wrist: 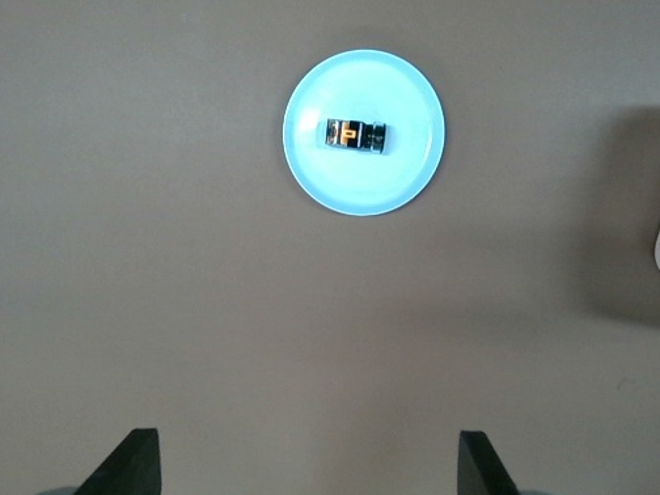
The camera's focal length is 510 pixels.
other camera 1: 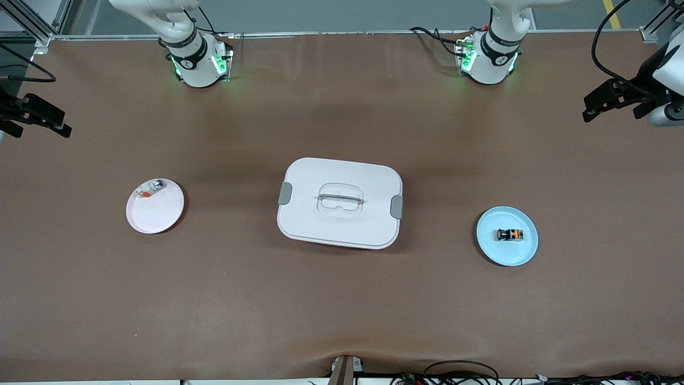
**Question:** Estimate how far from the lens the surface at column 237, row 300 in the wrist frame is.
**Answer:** 25.5 inches.

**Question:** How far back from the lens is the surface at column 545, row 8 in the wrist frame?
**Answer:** 22.3 inches.

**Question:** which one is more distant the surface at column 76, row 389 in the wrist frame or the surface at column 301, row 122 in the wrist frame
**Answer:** The surface at column 76, row 389 in the wrist frame.

